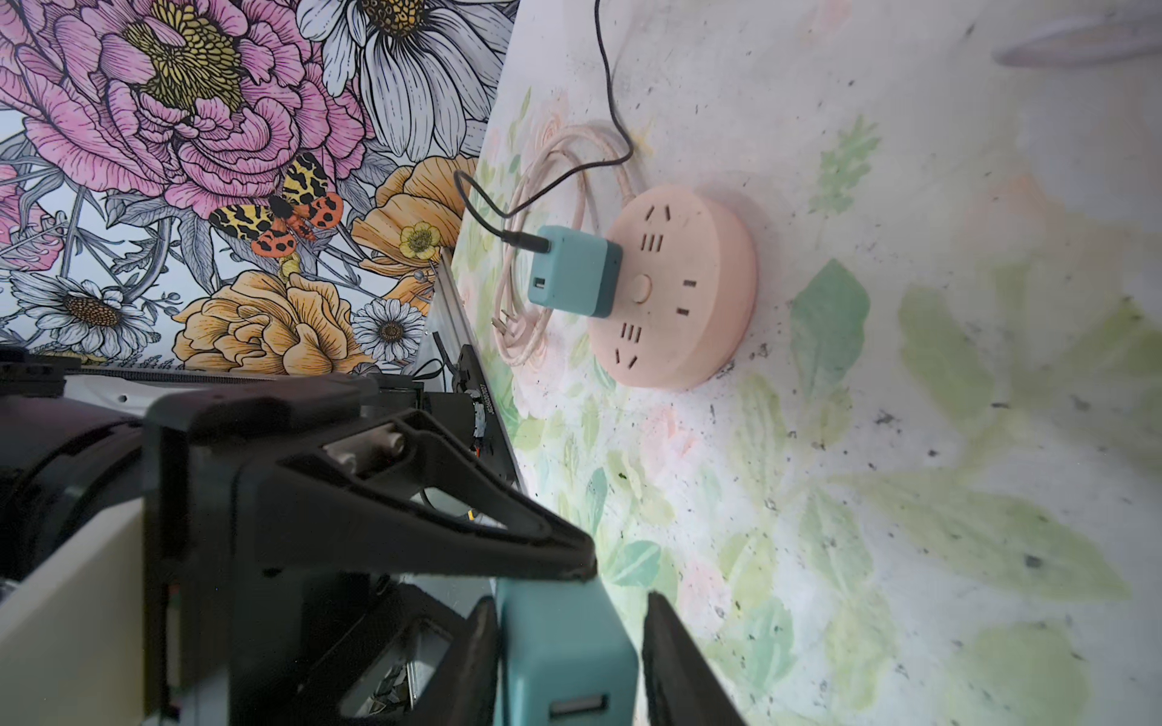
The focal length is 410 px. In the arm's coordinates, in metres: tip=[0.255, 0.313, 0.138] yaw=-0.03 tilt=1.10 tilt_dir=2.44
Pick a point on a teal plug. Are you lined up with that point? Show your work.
Teal plug: pixel (575, 270)
Spot straight below the gripper: (572, 611)
Offset right in the picture ~ -0.095 m
Offset up in the picture ~ 0.120 m
Picture right, in the arm's axes = (cos(yaw), sin(yaw)) = (cos(-0.03), sin(-0.03)) = (1.000, -0.030)
Picture up, in the arm's axes = (-sin(yaw), cos(yaw)) = (0.030, 1.000)
Move = offset right * picture right + offset up * picture up = -0.095 * (1.000, -0.030) + 0.120 * (0.030, 1.000) = (-0.091, 0.123) m
Target = tip + move = (0.255, 0.313) + (-0.091, 0.123) = (0.164, 0.436) m
Distance to move = sqrt((-0.091)**2 + 0.123**2) = 0.153 m
Lined up (within 0.02 m)? 0.153 >= 0.02, so no
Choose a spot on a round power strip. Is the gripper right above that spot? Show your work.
Round power strip: pixel (672, 331)
Spot straight below the gripper: (572, 611)
Offset right in the picture ~ -0.057 m, after correcting for the viewing angle (in raw pixels, the point is right of the landing spot)
Offset up in the picture ~ 0.085 m
Picture right, in the arm's axes = (cos(yaw), sin(yaw)) = (cos(-0.03), sin(-0.03)) = (1.000, -0.030)
Picture up, in the arm's axes = (-sin(yaw), cos(yaw)) = (0.030, 1.000)
Move = offset right * picture right + offset up * picture up = -0.057 * (1.000, -0.030) + 0.085 * (0.030, 1.000) = (-0.054, 0.087) m
Target = tip + move = (0.255, 0.313) + (-0.054, 0.087) = (0.201, 0.400) m
Distance to move = sqrt((-0.054)**2 + 0.087**2) = 0.102 m
Lined up (within 0.02 m)? 0.102 >= 0.02, so no
